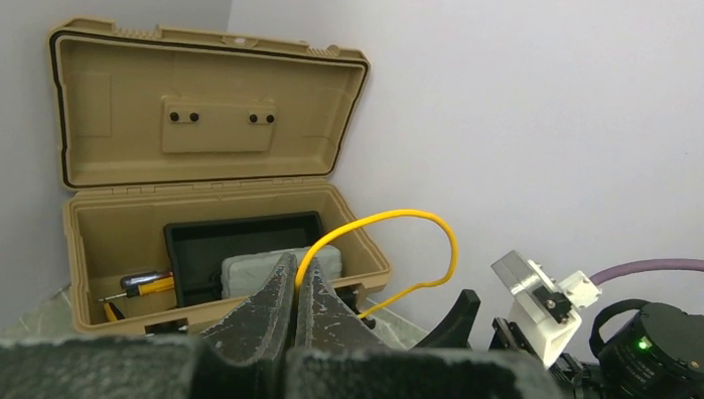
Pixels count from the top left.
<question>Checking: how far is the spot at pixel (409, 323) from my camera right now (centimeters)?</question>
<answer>85.3 cm</answer>
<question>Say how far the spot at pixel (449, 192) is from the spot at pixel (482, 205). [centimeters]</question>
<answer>5.7 cm</answer>
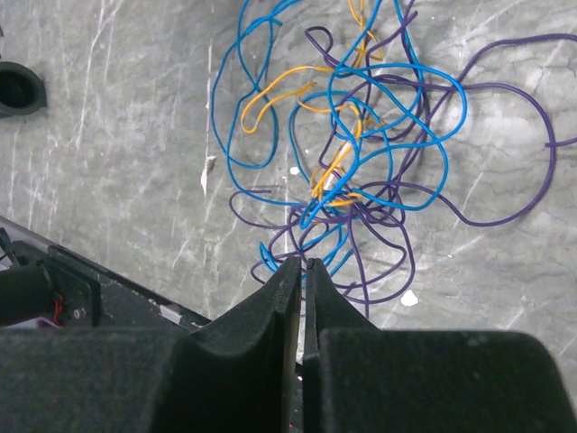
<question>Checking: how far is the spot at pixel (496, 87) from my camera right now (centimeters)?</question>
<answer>17.6 cm</answer>
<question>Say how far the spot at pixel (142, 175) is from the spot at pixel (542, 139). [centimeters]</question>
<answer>30.9 cm</answer>
